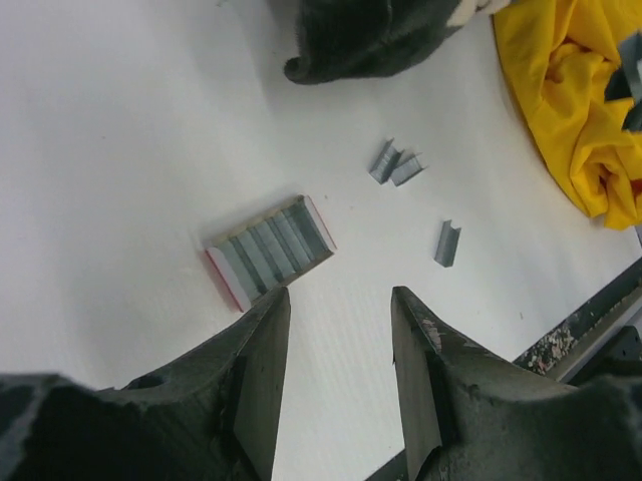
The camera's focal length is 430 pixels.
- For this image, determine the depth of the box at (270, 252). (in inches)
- Depth: 10.0in.
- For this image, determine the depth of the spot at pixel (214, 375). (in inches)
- Depth: 3.0in.
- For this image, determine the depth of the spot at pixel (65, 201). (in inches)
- Depth: 8.0in.
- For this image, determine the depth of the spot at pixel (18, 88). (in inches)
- Depth: 8.0in.
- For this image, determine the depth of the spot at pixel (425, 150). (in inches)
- Depth: 13.7in.
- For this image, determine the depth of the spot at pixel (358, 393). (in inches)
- Depth: 10.6in.
